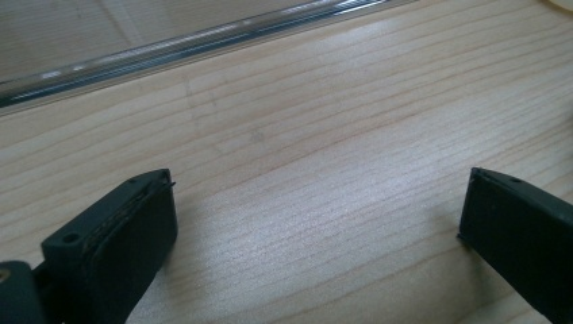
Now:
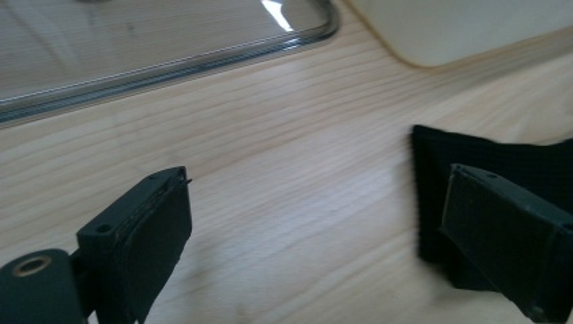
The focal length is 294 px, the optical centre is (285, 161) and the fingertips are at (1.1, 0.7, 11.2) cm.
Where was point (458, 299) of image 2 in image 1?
out of view
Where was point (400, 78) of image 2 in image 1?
[558, 34]
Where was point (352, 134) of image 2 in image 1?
[492, 109]
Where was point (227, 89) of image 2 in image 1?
[320, 50]
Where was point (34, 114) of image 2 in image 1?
[100, 80]
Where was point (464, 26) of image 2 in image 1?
out of view
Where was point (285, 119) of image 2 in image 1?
[398, 89]
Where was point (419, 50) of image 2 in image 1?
out of view
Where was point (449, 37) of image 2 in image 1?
out of view
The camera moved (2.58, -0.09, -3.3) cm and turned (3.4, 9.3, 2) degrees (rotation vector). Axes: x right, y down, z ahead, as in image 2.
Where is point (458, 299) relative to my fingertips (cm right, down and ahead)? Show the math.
Match in image 1: out of view, so can't triangulate
Depth ≈ 12.3 cm
Right of the camera ≈ 7.4 cm
Down from the camera ≈ 5.8 cm
Offset = (right, down, depth) - fingertips = (7.4, 5.8, 12.3) - (1.1, 0.7, 11.2) = (6.3, 5.1, 1.1) cm
Between the fingers? no
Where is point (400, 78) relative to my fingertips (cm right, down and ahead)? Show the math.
Match in image 1: (558, 34)
Lens distortion: small
With the camera's turn undone = (558, 34) rotated by (-3.4, -9.3, -2) degrees = (472, 60)
Disparity in x = 472 - 400 = 72 px
Pixels from centre = 472 - 285 = 187 px
Depth = (focal length × move right - pixels from centre × move ahead) / disparity = (294 × 2.58 - 187 × (-3.3)) / 72 = (758.52 - (-617.1)) / 72 = 1375.62 / 72 = 19.1 cm
Right of the camera = (x - centre x) × depth / focal length = (400 - 285) × 19.1 / 294 = 7.5 cm
Down from the camera = (y - centre y) × depth / focal length = (78 - 161) × 19.1 / 294 = -5.4 cm
Offset = (right, down, depth) - fingertips = (7.5, -5.4, 19.1) - (1.1, 0.7, 11.2) = (6.4, -6.1, 7.9) cm
Between the fingers? no
